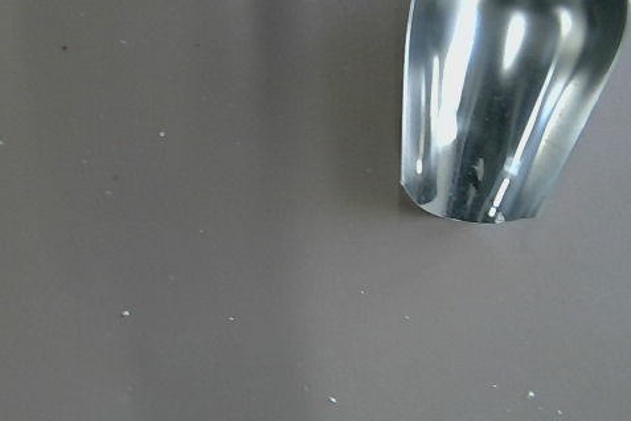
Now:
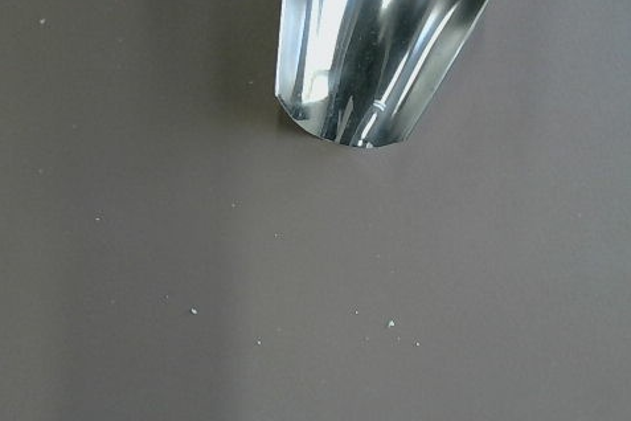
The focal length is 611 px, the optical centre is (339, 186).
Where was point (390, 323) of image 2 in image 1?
[530, 394]
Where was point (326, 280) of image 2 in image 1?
[462, 357]
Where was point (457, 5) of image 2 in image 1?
[577, 77]
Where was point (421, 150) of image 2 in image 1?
[544, 219]
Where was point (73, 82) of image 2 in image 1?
[197, 188]
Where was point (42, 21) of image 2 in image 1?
[162, 134]
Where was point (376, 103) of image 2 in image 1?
[500, 181]
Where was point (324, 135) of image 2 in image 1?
[448, 215]
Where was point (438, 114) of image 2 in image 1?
[558, 181]
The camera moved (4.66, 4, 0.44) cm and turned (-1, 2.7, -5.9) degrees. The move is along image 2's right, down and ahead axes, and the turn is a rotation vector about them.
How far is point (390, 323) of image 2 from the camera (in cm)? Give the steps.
Match in image 1: (530, 394)
Lens distortion: small
Without the rotation = (530, 394) rotated by (1, -2.7, 5.9) degrees = (477, 396)
Parallax in x = 477 - 390 = 87 px
Pixels from centre = 477 - 339 = 138 px
Depth = (focal length * move right - pixels from centre * move ahead) / parallax = (611 * 4.66 - 138 * 0.44) / 87 = (2847.26 - 60.72) / 87 = 2786.54 / 87 = 32.0 cm
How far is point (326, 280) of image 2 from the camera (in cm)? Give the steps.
Match in image 1: (462, 357)
Lens distortion: small
Without the rotation = (462, 357) rotated by (1, -2.7, 5.9) degrees = (414, 354)
Parallax in x = 414 - 326 = 88 px
Pixels from centre = 414 - 339 = 75 px
Depth = (focal length * move right - pixels from centre * move ahead) / parallax = (611 * 4.66 - 75 * 0.44) / 88 = (2847.26 - 33) / 88 = 2814.26 / 88 = 32.0 cm
